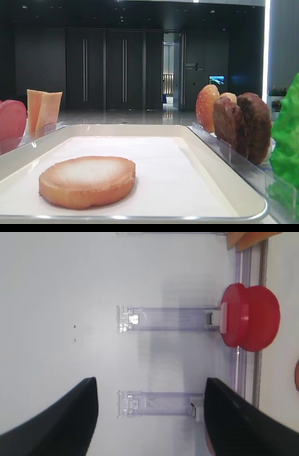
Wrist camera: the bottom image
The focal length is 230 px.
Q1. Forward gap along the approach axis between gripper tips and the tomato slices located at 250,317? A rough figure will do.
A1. It's 14 centimetres.

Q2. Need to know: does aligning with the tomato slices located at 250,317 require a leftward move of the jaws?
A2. nope

